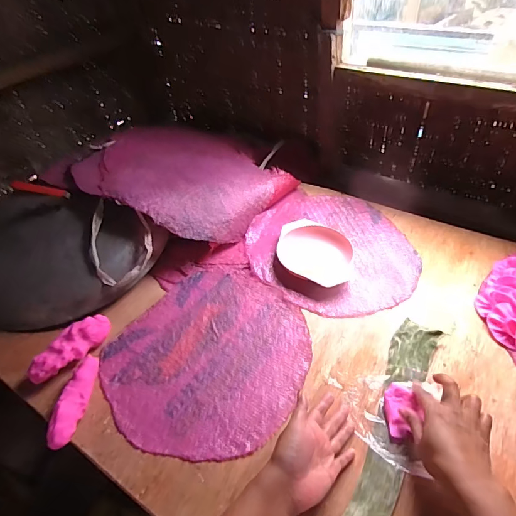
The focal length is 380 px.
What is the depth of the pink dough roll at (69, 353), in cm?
61.8
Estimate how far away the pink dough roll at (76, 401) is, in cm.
55.5
